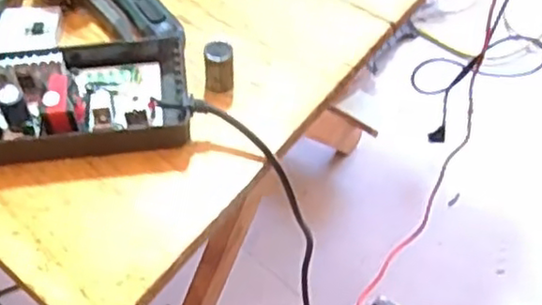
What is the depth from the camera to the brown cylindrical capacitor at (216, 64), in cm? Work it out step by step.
Edges: (218, 40), (219, 94)
Real size across the line of sight ≈ 3.9 cm
Size in pixels = sqrt((219 - 218)^2 + (94 - 40)^2) = 54 px
Focal length ≈ 660 px
Distance from the camera = focal length * real size / size in pixels = 660 * 3.9 / 54 = 47.7 cm
